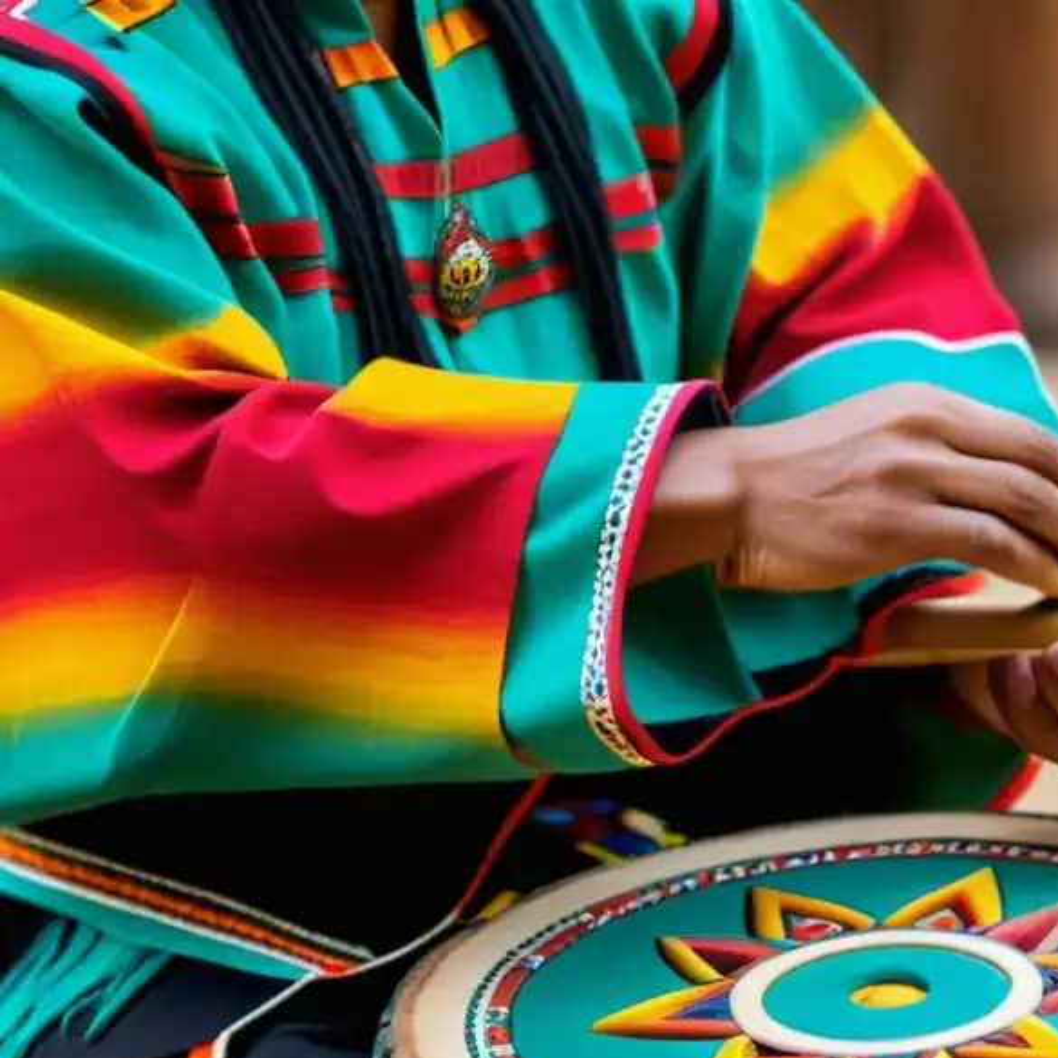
Operator: Guess the length of the sleeve cuff at pixel (588,570). Report lengths in metres. Reply in plain English.
Robot: Measured end to end, the sleeve cuff at pixel (588,570) is approximately 0.16 m.
Operator: What depth would a depth sensor at the camera report for the drum head (metres)? Reply in plain English.
Robot: The drum head has a depth from the camera of 1.56 m.
